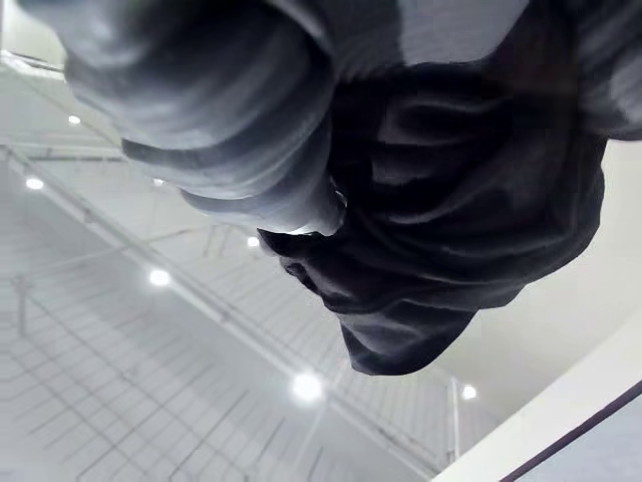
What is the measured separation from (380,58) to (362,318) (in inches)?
3.24

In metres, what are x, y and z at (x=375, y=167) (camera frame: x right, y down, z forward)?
(0.020, -0.027, 0.097)

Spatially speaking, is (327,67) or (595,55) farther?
(595,55)

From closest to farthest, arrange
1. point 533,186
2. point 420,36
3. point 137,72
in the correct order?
point 137,72 → point 420,36 → point 533,186

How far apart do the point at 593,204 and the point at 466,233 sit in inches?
1.98

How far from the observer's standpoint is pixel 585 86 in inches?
3.38

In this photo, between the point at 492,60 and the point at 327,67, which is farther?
the point at 492,60

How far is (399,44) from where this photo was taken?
0.072 metres

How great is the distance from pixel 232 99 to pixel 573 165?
107 mm

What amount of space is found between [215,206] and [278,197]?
0.051ft

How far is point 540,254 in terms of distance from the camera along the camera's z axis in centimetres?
9.8

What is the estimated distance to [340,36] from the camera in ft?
0.233

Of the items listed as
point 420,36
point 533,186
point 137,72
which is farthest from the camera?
point 533,186

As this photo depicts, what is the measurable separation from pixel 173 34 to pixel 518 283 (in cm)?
11.3

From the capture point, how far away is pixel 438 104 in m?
0.085

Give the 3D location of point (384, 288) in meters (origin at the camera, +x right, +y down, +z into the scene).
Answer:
(0.025, 0.012, 0.102)

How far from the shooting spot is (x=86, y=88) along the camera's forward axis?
0.046m

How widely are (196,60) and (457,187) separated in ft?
0.252

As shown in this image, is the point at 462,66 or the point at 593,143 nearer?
the point at 462,66

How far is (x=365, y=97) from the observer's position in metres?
0.087

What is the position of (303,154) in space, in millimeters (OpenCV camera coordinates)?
(-2, -20, 62)

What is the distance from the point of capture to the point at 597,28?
0.075 metres

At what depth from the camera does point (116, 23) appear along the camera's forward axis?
0.040 m
